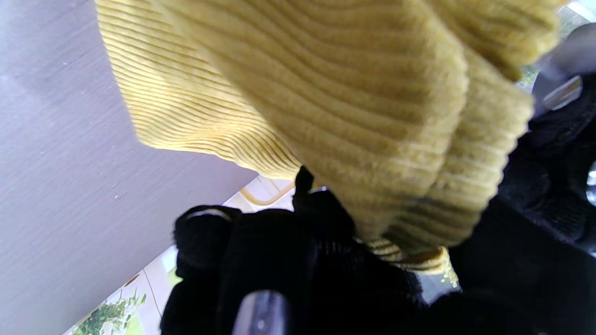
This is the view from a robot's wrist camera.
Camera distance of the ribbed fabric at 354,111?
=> 6.7 centimeters
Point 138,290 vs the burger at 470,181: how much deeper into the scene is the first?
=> I don't see the burger anywhere in the frame.
